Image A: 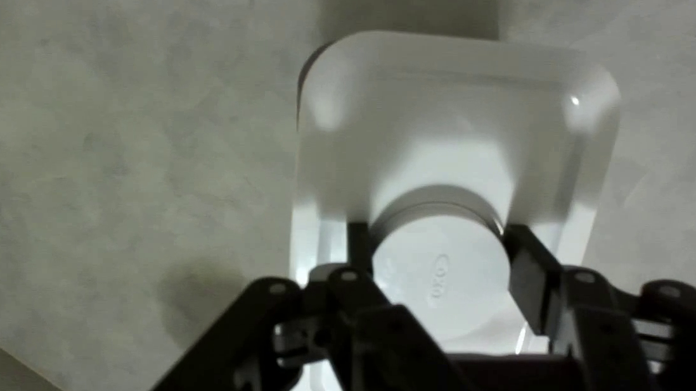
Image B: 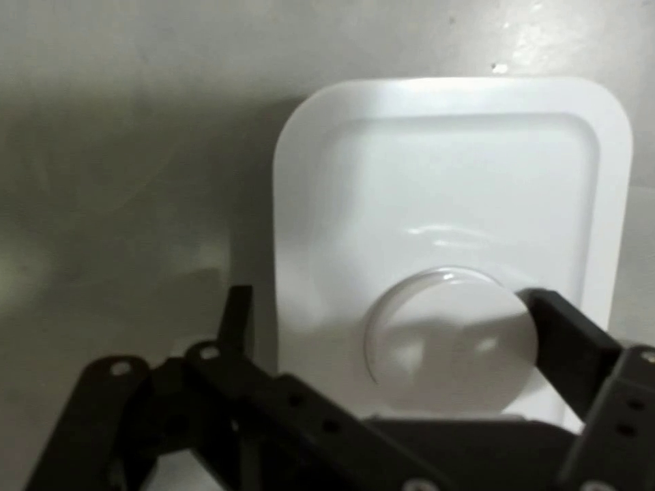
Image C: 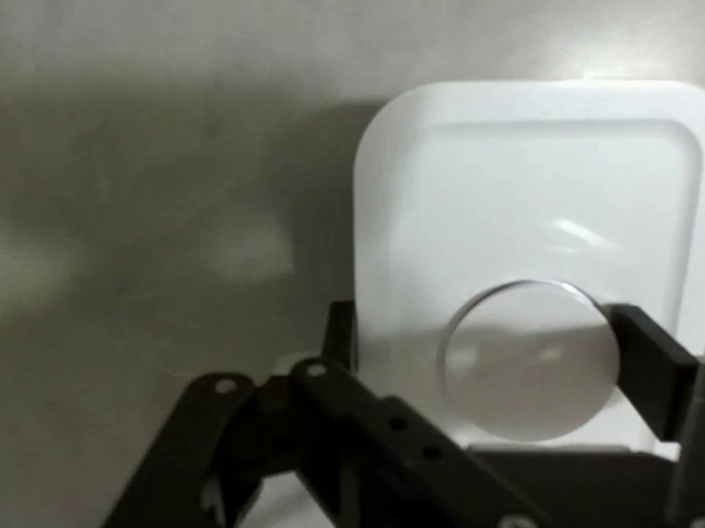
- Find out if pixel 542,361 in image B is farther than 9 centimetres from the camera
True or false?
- true
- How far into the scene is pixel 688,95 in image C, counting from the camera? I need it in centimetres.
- 13.8 centimetres
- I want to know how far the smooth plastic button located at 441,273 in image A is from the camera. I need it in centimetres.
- 16.1 centimetres
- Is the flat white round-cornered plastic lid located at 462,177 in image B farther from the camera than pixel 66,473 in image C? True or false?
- false
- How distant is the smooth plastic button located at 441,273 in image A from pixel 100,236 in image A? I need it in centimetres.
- 39.6 centimetres
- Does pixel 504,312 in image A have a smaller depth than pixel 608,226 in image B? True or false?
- false
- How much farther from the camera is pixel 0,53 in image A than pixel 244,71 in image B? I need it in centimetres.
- 23.6 centimetres
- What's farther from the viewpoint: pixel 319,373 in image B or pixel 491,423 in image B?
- pixel 319,373 in image B
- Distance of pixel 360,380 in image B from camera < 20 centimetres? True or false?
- true
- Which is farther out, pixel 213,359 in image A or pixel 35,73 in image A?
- pixel 35,73 in image A
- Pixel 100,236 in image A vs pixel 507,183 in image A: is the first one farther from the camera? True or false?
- true
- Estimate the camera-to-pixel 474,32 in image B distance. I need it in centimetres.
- 17.0 centimetres
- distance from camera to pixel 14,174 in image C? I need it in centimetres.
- 20.0 centimetres
